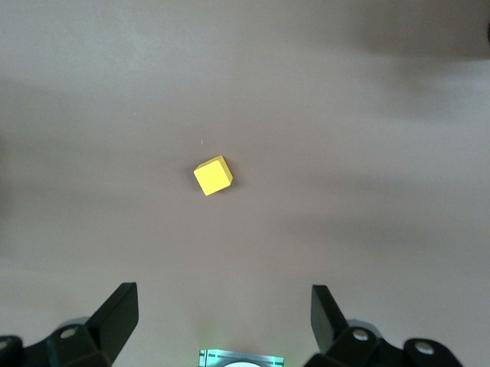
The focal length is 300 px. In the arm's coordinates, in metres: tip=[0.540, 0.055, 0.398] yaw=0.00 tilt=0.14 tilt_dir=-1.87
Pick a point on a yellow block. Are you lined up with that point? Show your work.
Yellow block: pixel (213, 175)
Where the gripper would land: (247, 162)
Gap right in the image ≈ -0.058 m
Gap up in the image ≈ -0.013 m
Image right, in the arm's axes = (cos(yaw), sin(yaw)) = (cos(0.00), sin(0.00)) = (1.000, 0.000)
Image up, in the arm's axes = (-sin(yaw), cos(yaw)) = (0.000, 1.000)
Move = gap right × image right + gap up × image up = -0.058 × (1.000, 0.000) + (-0.013) × (0.000, 1.000) = (-0.058, -0.013) m
Target = tip + move = (0.540, 0.055) + (-0.058, -0.013) = (0.482, 0.042) m
Length of the move = √((-0.058)² + (-0.013)²) = 0.059 m
Lined up (within 0.02 m)? 0.059 ≥ 0.02, so no
